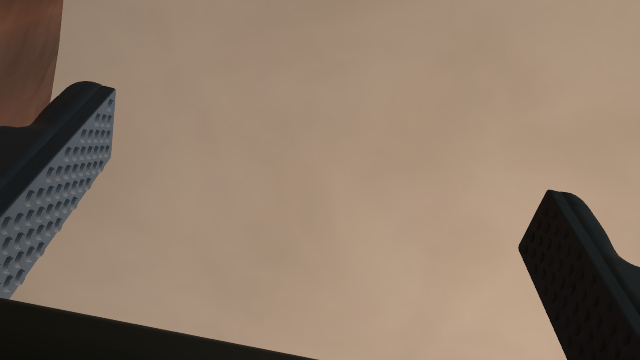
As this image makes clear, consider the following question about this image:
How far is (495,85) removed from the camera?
3.527 ft

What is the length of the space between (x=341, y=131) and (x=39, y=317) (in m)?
1.054

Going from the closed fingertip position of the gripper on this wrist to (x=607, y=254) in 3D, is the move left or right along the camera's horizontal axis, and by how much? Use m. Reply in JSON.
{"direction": "right", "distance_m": 0.060}

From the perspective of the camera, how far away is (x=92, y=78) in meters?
1.061

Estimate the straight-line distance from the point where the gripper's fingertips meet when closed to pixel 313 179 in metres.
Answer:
0.995

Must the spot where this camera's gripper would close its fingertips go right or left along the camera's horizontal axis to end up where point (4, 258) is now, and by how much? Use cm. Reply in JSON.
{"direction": "left", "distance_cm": 5.5}

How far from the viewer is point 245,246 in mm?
1208

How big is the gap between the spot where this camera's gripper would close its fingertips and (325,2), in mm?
911

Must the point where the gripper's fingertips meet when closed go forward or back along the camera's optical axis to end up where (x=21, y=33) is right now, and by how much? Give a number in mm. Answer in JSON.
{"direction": "forward", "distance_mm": 122}

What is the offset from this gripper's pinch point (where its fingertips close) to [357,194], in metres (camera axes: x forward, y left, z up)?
(1.010, -0.071, -0.030)

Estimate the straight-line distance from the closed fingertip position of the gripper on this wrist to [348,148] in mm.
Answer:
973

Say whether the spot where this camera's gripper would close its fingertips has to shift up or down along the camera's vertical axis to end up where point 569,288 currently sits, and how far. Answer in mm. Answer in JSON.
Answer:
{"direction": "down", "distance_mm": 26}

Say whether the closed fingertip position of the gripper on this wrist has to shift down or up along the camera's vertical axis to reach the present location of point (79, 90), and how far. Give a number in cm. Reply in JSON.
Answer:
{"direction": "up", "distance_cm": 1.9}

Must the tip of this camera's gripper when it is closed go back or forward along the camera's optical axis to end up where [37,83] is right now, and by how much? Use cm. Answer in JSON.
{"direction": "forward", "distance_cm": 18.0}

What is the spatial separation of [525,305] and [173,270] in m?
0.757

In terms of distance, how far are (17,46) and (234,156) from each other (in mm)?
849

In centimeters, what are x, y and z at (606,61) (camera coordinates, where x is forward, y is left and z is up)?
(105.9, -51.5, 21.3)

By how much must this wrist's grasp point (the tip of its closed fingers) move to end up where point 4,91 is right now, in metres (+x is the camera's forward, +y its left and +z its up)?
(0.134, 0.156, 0.041)

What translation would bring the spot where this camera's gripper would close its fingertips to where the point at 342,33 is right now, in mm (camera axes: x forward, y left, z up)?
(881, -37, 255)

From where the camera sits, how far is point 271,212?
117.7 cm
